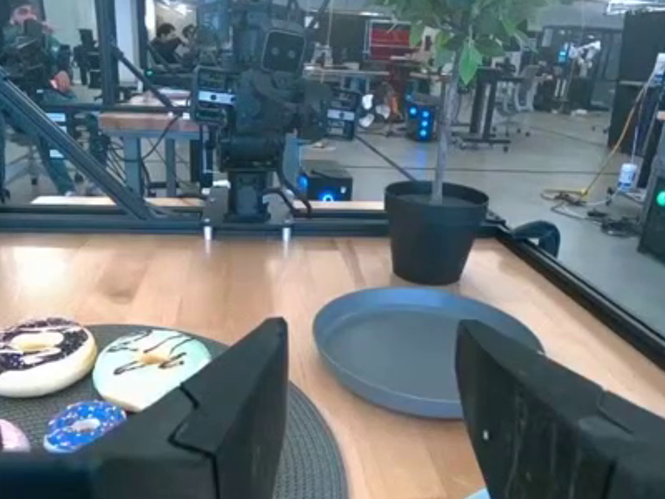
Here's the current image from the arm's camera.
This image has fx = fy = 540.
How much is the distance from the surface at (476, 173) to the surface at (547, 423)? I need it in cm. Roughly is fine.
Answer: Around 504 cm.
Kindly provide the distance between the surface at (446, 17) and the surface at (17, 110). I need it in cm. Roughly is fine.
Answer: Around 53 cm.
Distance of the surface at (582, 165) from camera < 300 cm?
Answer: No.
How far apart, point to point, are the surface at (67, 283) and the surface at (47, 0)? I need it in cm. Roughly is fine.
Answer: Around 317 cm.
As seen in the photo, which lies farther from the camera: the surface at (446, 17) or the surface at (17, 110)?
Answer: The surface at (17, 110).
